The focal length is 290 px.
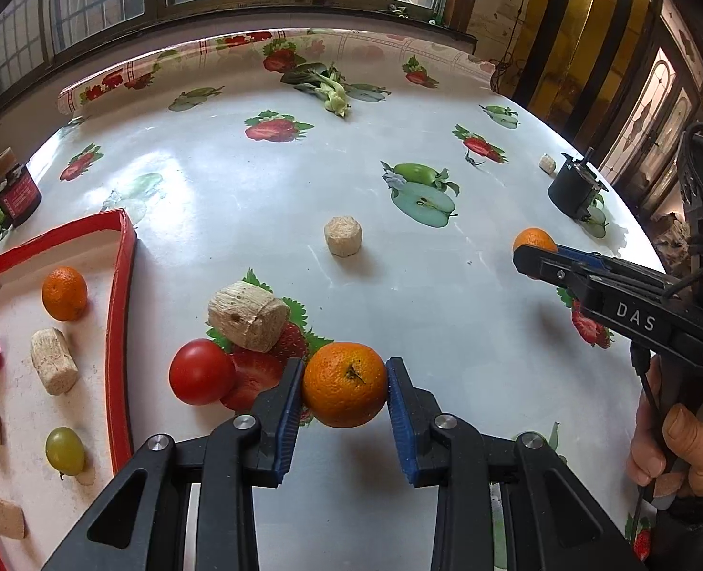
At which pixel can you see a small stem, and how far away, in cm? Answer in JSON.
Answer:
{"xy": [351, 372], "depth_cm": 10.3}

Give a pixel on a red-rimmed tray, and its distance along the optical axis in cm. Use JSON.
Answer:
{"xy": [123, 282], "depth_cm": 13.8}

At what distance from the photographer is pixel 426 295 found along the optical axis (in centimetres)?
18.9

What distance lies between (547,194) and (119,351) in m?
0.450

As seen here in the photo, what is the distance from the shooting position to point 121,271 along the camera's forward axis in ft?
0.448

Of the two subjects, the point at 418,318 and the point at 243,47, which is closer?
the point at 418,318

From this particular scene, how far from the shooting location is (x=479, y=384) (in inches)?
6.24

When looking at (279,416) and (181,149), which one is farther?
(181,149)

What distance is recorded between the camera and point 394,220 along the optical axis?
0.223 metres

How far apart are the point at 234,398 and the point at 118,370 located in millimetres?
67

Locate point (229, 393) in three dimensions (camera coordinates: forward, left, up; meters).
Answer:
(0.136, 0.063, -0.056)

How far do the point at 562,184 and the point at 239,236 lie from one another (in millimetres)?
360

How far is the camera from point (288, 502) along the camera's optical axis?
0.361ft

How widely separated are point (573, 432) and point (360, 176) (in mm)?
271

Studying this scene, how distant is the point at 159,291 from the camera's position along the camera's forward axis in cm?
16.0

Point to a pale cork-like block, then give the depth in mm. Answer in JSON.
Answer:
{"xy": [249, 315], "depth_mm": 129}

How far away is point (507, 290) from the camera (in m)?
0.203

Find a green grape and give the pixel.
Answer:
(63, 451)

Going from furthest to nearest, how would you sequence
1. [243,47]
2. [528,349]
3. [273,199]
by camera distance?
1. [243,47]
2. [273,199]
3. [528,349]

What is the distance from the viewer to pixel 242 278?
6.89 inches

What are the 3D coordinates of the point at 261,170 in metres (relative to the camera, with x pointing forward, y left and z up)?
(0.237, 0.079, 0.102)

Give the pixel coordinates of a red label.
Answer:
(18, 195)

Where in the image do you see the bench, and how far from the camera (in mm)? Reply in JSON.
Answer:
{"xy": [406, 273], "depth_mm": 196}
